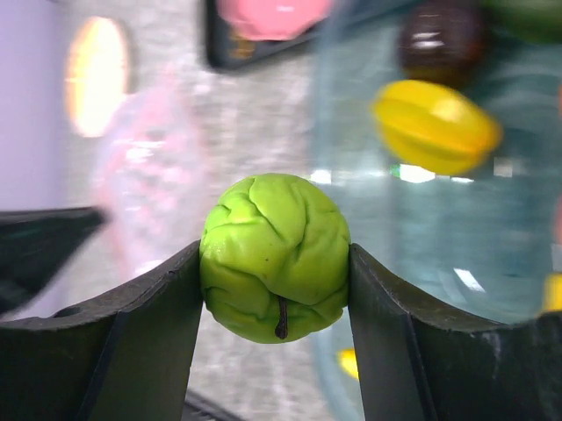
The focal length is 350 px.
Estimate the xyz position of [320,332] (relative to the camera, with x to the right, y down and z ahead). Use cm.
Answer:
(3.3, 12.6, 34.8)

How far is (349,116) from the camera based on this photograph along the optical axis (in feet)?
1.07

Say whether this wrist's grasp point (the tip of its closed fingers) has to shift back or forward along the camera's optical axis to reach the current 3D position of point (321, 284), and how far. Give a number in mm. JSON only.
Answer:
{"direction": "back", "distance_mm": 26}

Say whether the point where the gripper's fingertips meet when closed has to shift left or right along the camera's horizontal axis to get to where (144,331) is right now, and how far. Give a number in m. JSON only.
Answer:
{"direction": "left", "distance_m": 0.030}

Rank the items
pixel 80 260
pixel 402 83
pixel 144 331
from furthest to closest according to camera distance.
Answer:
pixel 80 260 → pixel 402 83 → pixel 144 331

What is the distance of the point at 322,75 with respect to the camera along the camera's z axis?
1.129 ft

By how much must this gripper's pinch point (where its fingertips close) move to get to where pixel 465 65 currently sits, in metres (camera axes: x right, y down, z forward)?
(0.122, -0.112, 0.074)

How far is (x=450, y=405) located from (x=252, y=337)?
8.5 cm

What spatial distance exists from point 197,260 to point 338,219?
0.06 m

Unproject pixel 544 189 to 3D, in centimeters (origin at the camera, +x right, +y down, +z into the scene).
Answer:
(17.9, -1.3, 23.7)

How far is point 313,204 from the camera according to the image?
0.432ft

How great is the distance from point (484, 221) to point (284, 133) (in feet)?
0.69

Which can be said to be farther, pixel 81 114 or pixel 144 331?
pixel 81 114

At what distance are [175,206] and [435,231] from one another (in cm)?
35.3

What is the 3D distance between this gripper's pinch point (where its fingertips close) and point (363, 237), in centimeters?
18.6

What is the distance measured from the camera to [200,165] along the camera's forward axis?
1.498 feet

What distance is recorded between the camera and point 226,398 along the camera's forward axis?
433 mm

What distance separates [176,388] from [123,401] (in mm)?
34

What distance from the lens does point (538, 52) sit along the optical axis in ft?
0.78

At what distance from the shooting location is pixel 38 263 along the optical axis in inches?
9.54

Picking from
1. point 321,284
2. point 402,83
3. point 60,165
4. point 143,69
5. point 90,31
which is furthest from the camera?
point 60,165

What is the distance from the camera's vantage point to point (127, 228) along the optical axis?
1.866 ft

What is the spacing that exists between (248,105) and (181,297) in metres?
0.33

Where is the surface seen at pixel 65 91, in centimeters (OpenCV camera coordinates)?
(-49.1, -25.9, 75.2)

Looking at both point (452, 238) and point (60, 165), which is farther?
point (60, 165)

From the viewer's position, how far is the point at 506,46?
0.25 meters
